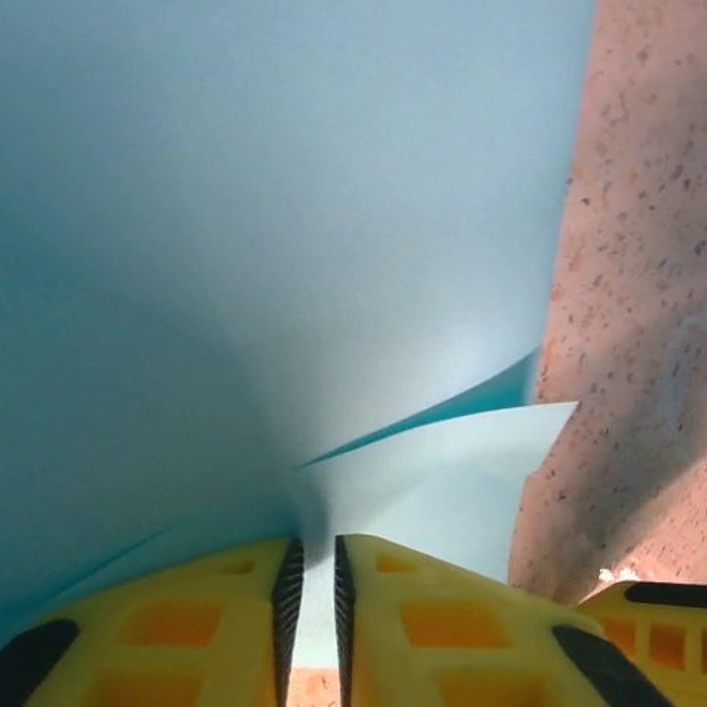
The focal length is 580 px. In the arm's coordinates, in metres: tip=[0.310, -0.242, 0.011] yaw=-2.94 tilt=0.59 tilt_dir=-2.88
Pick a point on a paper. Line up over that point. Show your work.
Paper: pixel (202, 217)
Spot straight below the gripper: (308, 557)
Offset right in the image ≈ -0.013 m
Offset up in the image ≈ 0.057 m
Image right, in the arm's axes = (cos(yaw), sin(yaw)) = (cos(-2.94), sin(-2.94)) = (-0.980, -0.200)
Image up, in the arm's axes = (-sin(yaw), cos(yaw)) = (0.200, -0.980)
Move = offset right · image right + offset up · image up = -0.013 · (-0.980, -0.200) + 0.057 · (0.200, -0.980) = (0.024, -0.053) m
Target = tip + move = (0.310, -0.242) + (0.024, -0.053) = (0.334, -0.295) m
Distance to move = √(0.024² + (-0.053)²) = 0.058 m
Lined up already (within 0.02 m)? 0.058 ≥ 0.02, so no
